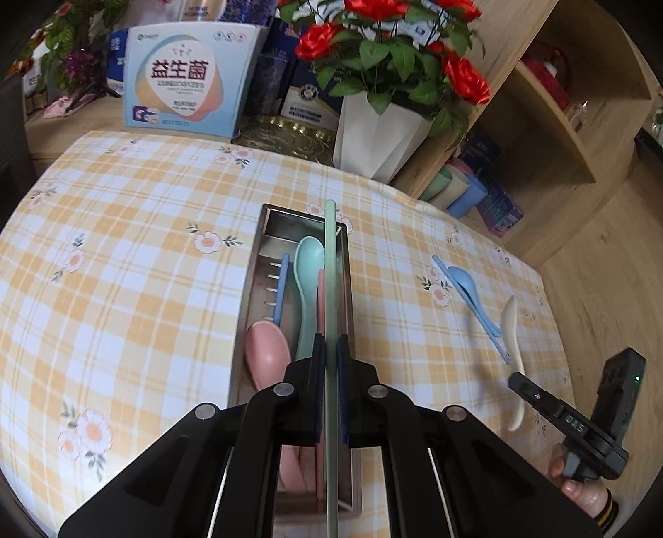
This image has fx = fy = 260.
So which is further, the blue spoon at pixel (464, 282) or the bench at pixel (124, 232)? The blue spoon is further away.
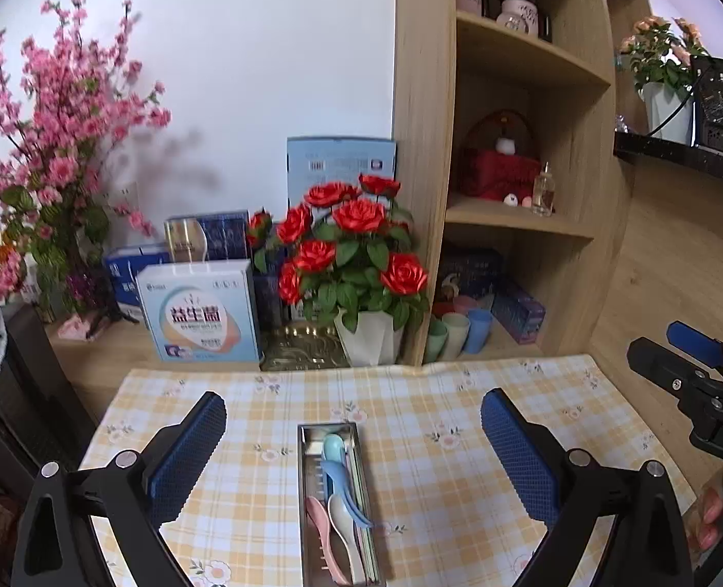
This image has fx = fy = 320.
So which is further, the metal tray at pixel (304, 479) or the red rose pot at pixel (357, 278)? The red rose pot is further away.
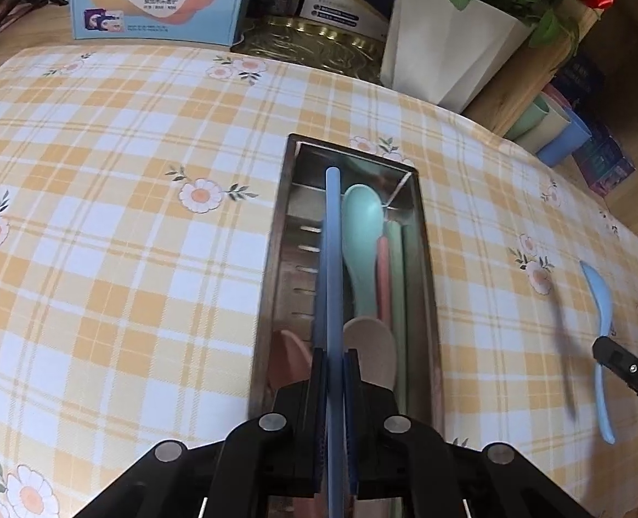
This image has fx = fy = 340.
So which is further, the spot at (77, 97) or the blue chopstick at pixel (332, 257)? The spot at (77, 97) is further away.
